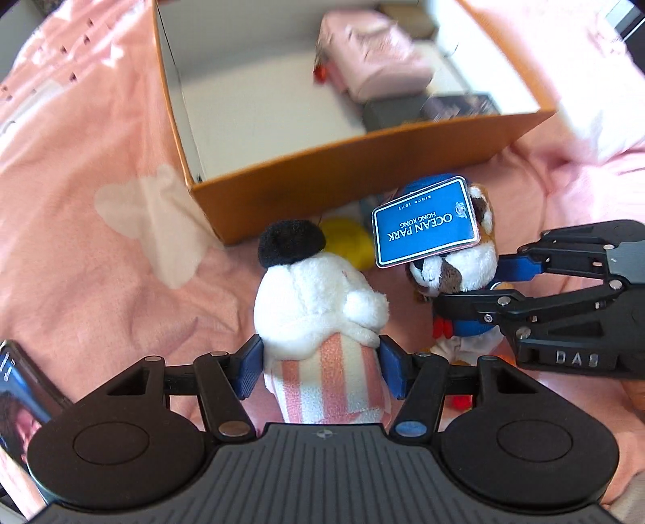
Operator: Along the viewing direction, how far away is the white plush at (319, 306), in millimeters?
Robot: ~132 mm.
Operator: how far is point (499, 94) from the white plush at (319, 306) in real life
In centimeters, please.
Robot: ~27.9 cm.
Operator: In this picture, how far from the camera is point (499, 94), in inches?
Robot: ~9.0 in.
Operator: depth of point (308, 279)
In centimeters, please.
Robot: ~13.8 cm.
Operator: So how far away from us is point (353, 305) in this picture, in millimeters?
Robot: ~132 mm.
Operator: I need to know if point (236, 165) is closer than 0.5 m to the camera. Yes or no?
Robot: Yes.
